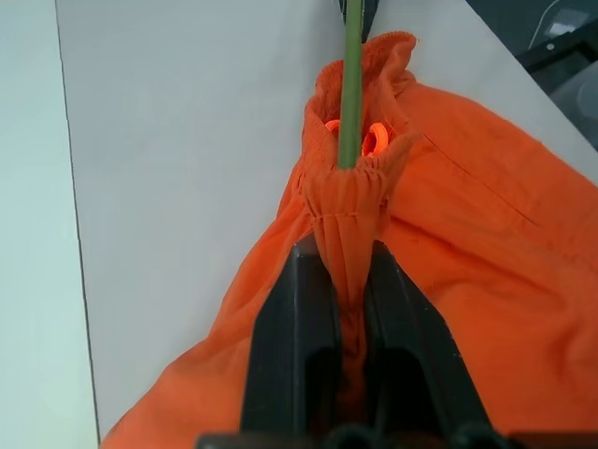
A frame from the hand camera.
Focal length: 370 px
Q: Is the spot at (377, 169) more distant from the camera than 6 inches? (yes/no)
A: No.
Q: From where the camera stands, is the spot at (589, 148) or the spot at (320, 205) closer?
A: The spot at (320, 205).
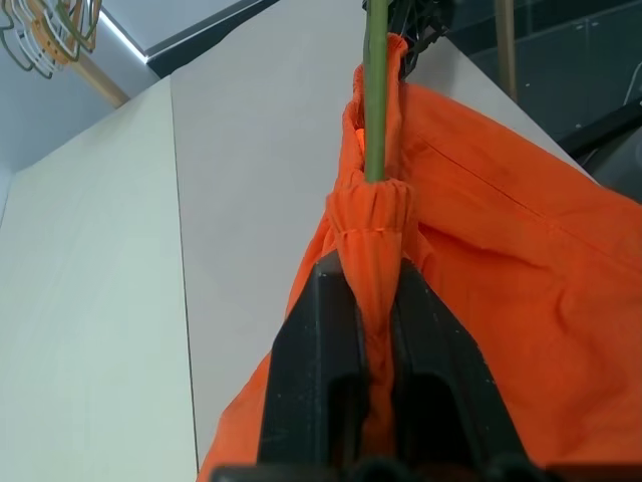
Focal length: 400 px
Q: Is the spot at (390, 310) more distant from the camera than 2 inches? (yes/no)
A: Yes.
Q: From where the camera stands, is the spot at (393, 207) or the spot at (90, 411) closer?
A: The spot at (393, 207).
